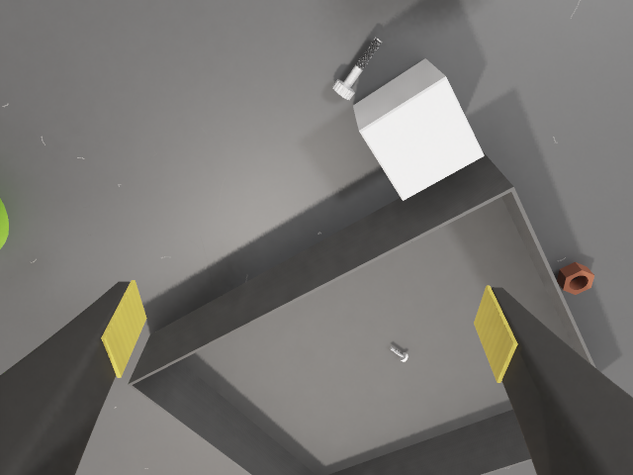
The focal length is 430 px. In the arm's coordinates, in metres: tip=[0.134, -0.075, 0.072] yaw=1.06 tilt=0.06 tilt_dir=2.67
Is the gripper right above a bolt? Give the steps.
Bolt: pixel (355, 71)
Going straight down, the gripper lands at: (314, 145)
Gap right in the picture ~ 0.021 m
Gap up in the picture ~ 0.044 m
Picture right, in the arm's axes = (cos(yaw), sin(yaw)) = (cos(1.06), sin(1.06)) = (0.489, 0.872)
Picture up, in the arm's axes = (-sin(yaw), cos(yaw)) = (-0.872, 0.489)
Move = gap right * picture right + gap up * picture up = 0.021 * (0.489, 0.872) + 0.044 * (-0.872, 0.489) = (-0.028, 0.040) m
Target = tip + move = (0.134, -0.075) + (-0.028, 0.040) = (0.106, -0.035) m
Distance to move = sqrt((-0.028)**2 + 0.040**2) = 0.049 m
Lined up (within 0.02 m)? 0.049 >= 0.02, so no
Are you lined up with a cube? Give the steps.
Cube: pixel (416, 129)
Going straight down, the gripper lands at: (314, 145)
Gap right in the picture ~ 0.049 m
Gap up in the picture ~ 0.027 m
Picture right, in the arm's axes = (cos(yaw), sin(yaw)) = (cos(1.06), sin(1.06)) = (0.489, 0.872)
Picture up, in the arm's axes = (-sin(yaw), cos(yaw)) = (-0.872, 0.489)
Move = gap right * picture right + gap up * picture up = 0.049 * (0.489, 0.872) + 0.027 * (-0.872, 0.489) = (0.000, 0.056) m
Target = tip + move = (0.134, -0.075) + (0.000, 0.056) = (0.134, -0.019) m
Distance to move = sqrt(0.000**2 + 0.056**2) = 0.056 m
Lined up (within 0.02 m)? 0.056 >= 0.02, so no
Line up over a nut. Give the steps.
Nut: pixel (577, 283)
Going straight down, the gripper lands at: (314, 145)
Gap right in the picture ~ 0.190 m
Gap up in the picture ~ -0.098 m
Picture right, in the arm's axes = (cos(yaw), sin(yaw)) = (cos(1.06), sin(1.06)) = (0.489, 0.872)
Picture up, in the arm's axes = (-sin(yaw), cos(yaw)) = (-0.872, 0.489)
Move = gap right * picture right + gap up * picture up = 0.190 * (0.489, 0.872) + (-0.098) * (-0.872, 0.489) = (0.178, 0.118) m
Target = tip + move = (0.134, -0.075) + (0.178, 0.118) = (0.312, 0.043) m
Distance to move = sqrt(0.178**2 + 0.118**2) = 0.214 m
Already lined up (within 0.02 m)? 0.214 >= 0.02, so no
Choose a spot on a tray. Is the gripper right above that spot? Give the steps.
Tray: pixel (341, 335)
Going straight down, the gripper lands at: (314, 145)
Gap right in the picture ~ 0.024 m
Gap up in the picture ~ -0.156 m
Picture right, in the arm's axes = (cos(yaw), sin(yaw)) = (cos(1.06), sin(1.06)) = (0.489, 0.872)
Picture up, in the arm's axes = (-sin(yaw), cos(yaw)) = (-0.872, 0.489)
Move = gap right * picture right + gap up * picture up = 0.024 * (0.489, 0.872) + (-0.156) * (-0.872, 0.489) = (0.148, -0.055) m
Target = tip + move = (0.134, -0.075) + (0.148, -0.055) = (0.282, -0.130) m
Distance to move = sqrt(0.148**2 + (-0.055)**2) = 0.158 m
Lined up (within 0.02 m)? 0.158 >= 0.02, so no
